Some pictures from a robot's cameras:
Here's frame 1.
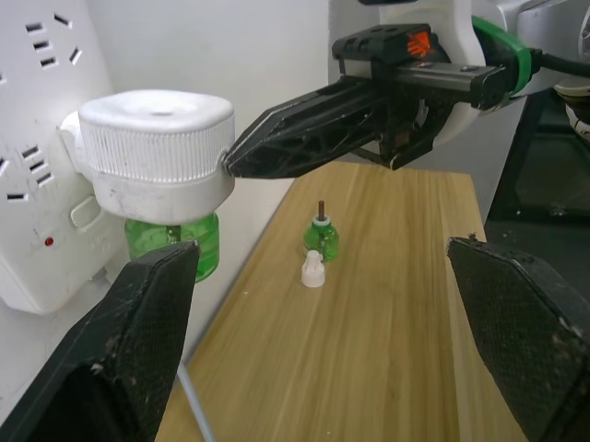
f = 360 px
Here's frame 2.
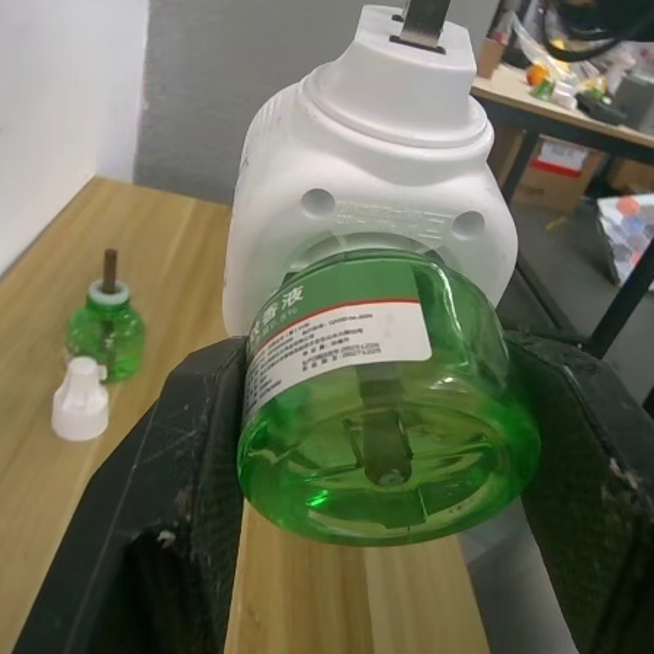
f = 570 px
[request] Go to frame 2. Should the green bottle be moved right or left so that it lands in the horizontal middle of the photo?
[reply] left
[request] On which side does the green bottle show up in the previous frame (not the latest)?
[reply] left
